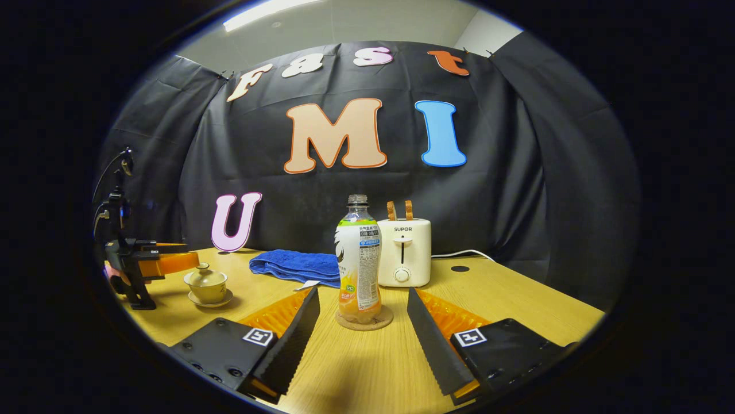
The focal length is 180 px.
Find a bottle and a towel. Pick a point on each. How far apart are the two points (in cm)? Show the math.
Bottle: at (358, 232), depth: about 22.8 cm
Towel: at (289, 265), depth: about 48.3 cm
Offset across the image: about 26.4 cm
Depth offset = 48.3 - 22.8 = 25.5 cm
Straight-line distance = sqrt(offset across the image^2 + depth offset^2) = sqrt(26.4^2 + 25.5^2) = 36.7 cm
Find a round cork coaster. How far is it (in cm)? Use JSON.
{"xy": [383, 318], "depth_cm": 25.7}
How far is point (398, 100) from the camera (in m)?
0.600
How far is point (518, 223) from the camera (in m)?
0.544
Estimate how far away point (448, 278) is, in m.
0.437
